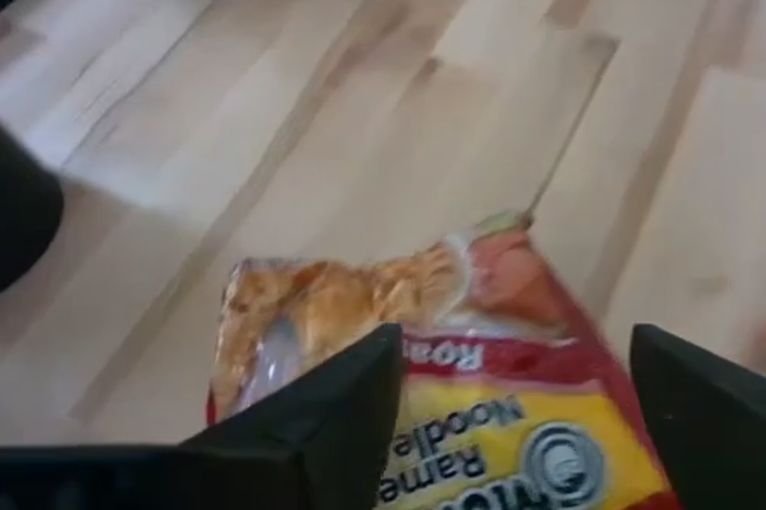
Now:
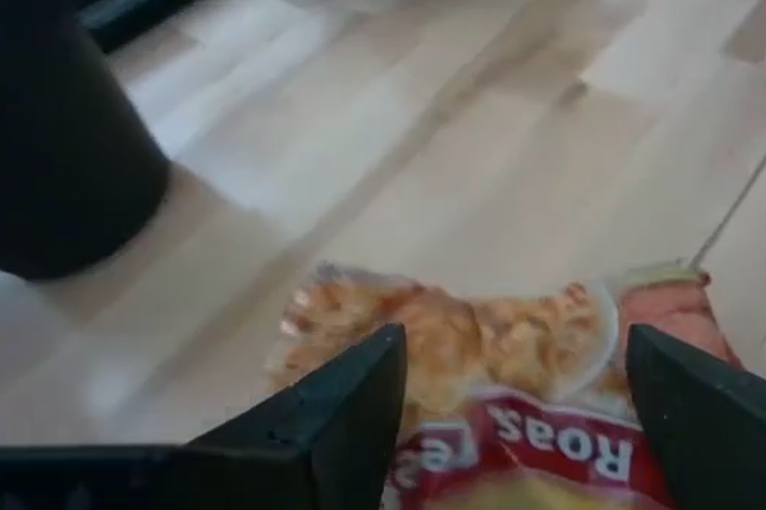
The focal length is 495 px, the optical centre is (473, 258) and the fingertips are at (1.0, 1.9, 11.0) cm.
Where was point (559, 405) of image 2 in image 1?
[433, 331]
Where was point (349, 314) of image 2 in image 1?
[273, 293]
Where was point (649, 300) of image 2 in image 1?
[490, 245]
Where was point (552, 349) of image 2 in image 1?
[423, 293]
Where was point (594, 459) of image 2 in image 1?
[458, 360]
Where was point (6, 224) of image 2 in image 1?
out of view
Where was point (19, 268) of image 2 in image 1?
out of view
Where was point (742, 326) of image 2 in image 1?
[564, 250]
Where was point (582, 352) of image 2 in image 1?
[447, 290]
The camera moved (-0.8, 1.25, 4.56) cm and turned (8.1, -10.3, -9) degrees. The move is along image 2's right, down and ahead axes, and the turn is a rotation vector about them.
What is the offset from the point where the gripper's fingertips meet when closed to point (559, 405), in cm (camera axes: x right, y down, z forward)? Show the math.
In image 1: (433, 331)
Lens distortion: small
With the camera's turn undone = (433, 331) rotated by (-8.1, 10.3, 9) degrees = (505, 404)
Shift in x = 505 - 559 = -54 px
Pixels from centre = 505 - 473 = 32 px
Depth = (focal length × move right - pixels from centre × move ahead) / shift = (495 × (-0.8) - 32 × 4.56) / (-54) = (-396 - 145.92) / (-54) = -541.92 / (-54) = 10.0 cm
Right of the camera = (x - centre x) × depth / focal length = (559 - 473) × 10.0 / 495 = 1.7 cm
Down from the camera = (y - centre y) × depth / focal length = (405 - 258) × 10.0 / 495 = 3.0 cm
Offset = (right, down, depth) - fingertips = (1.7, 3.0, 10.0) - (1.0, 1.9, 11.0) = (0.7, 1.1, -1.0) cm
If I closed now, would that point be between the fingertips? yes
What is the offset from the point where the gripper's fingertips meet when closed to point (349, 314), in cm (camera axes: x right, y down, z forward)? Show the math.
In image 1: (273, 293)
Lens distortion: small
With the camera's turn undone = (273, 293) rotated by (-8.1, 10.3, 9) degrees = (360, 337)
Shift in y = 337 - 314 = 23 px
Pixels from centre = 337 - 258 = 79 px
Depth = (focal length × move down - pixels from centre × move ahead) / shift = (495 × 1.25 - 79 × 4.56) / 23 = (618.75 - 360.24) / 23 = 258.51 / 23 = 11.2 cm
Right of the camera = (x - centre x) × depth / focal length = (349 - 473) × 11.2 / 495 = -2.8 cm
Down from the camera = (y - centre y) × depth / focal length = (314 - 258) × 11.2 / 495 = 1.3 cm
Offset = (right, down, depth) - fingertips = (-2.8, 1.3, 11.2) - (1.0, 1.9, 11.0) = (-3.8, -0.6, 0.2) cm
If I closed now, would that point be between the fingertips? maybe
